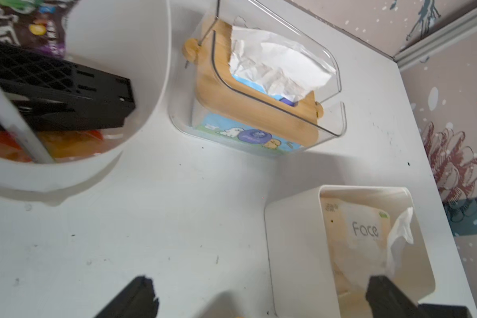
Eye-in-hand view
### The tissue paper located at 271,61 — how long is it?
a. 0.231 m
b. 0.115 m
b

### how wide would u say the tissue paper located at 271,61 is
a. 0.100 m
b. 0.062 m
b

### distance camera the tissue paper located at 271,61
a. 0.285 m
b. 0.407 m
a

